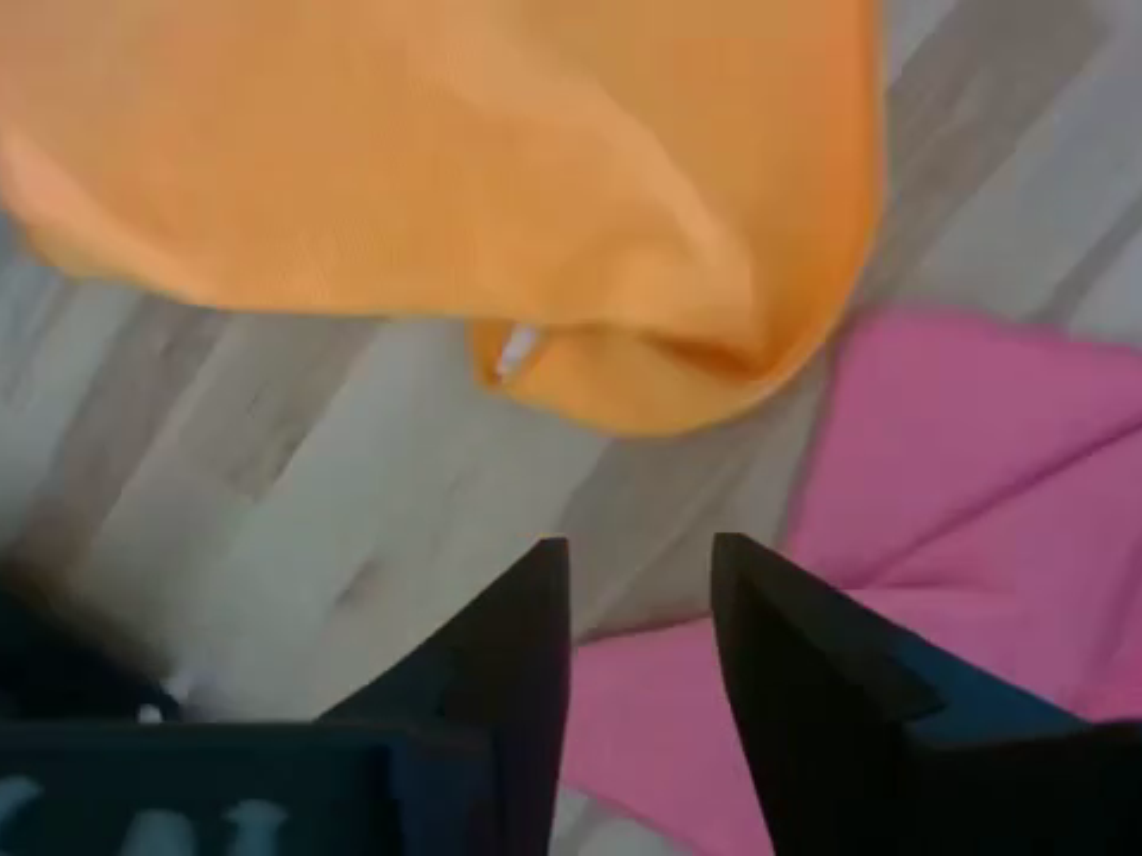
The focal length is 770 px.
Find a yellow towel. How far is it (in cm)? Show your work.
Location: (567, 170)
Opposite edges: (17, 217), (874, 217)
Size in the image = 874 - 17 = 857 px
Real size ≈ 28.5 cm
Distance = focal length · real size / size in the image = 770 · 28.5 / 857 = 25.6 cm
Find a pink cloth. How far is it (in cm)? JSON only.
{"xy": [1059, 507], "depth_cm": 27.9}
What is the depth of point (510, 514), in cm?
28.9
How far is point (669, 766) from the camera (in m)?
0.303
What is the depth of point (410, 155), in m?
0.255
